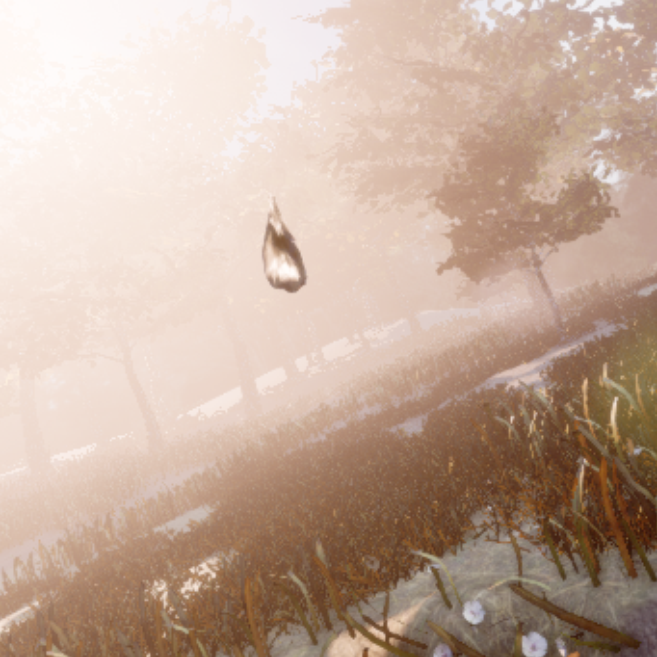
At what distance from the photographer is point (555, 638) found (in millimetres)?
5840

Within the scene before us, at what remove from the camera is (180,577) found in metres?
12.7

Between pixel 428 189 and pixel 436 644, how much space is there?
3413 cm

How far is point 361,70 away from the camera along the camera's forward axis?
1562 inches

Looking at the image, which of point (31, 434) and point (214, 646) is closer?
point (214, 646)

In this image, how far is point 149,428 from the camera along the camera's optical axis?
158ft

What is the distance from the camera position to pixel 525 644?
224 inches

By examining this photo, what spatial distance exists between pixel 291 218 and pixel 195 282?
9508 mm

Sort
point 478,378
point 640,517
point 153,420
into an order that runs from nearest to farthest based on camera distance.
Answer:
point 640,517
point 478,378
point 153,420

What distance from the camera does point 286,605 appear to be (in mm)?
8354

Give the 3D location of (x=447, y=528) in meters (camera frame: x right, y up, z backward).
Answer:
(1.69, -2.65, -8.80)

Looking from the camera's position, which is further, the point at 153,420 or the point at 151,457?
the point at 153,420

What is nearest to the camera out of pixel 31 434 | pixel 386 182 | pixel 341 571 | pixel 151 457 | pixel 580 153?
pixel 341 571

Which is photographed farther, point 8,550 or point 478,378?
point 8,550

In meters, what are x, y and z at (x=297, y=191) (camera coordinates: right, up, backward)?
(-2.34, 11.35, -49.49)

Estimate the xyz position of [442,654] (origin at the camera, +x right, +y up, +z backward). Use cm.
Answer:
(105, -281, -588)

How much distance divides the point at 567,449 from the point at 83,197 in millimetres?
41326

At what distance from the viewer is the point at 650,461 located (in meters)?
7.44

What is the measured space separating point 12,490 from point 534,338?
42855mm

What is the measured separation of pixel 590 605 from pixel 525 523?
7.73 ft

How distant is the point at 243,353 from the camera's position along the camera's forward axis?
56.9 m

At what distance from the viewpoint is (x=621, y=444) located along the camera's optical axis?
26.0ft

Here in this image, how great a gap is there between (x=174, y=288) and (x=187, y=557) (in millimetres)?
37766
